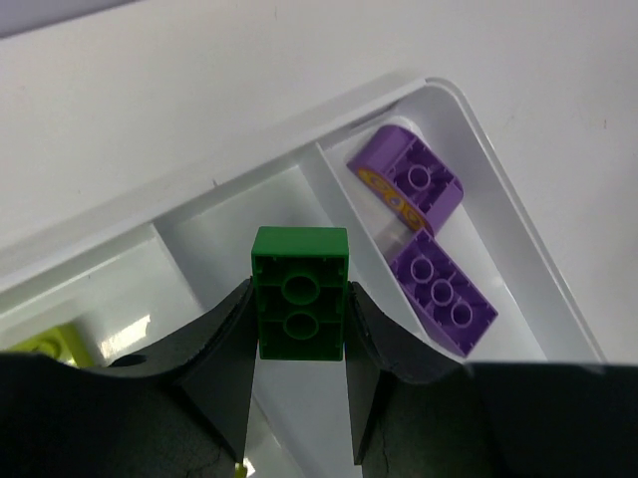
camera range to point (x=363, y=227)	181mm
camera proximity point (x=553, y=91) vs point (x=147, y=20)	point (x=147, y=20)
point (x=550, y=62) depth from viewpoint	280mm
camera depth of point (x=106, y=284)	174mm
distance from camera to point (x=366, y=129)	217mm
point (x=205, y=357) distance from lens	77mm
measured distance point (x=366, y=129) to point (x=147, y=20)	128mm
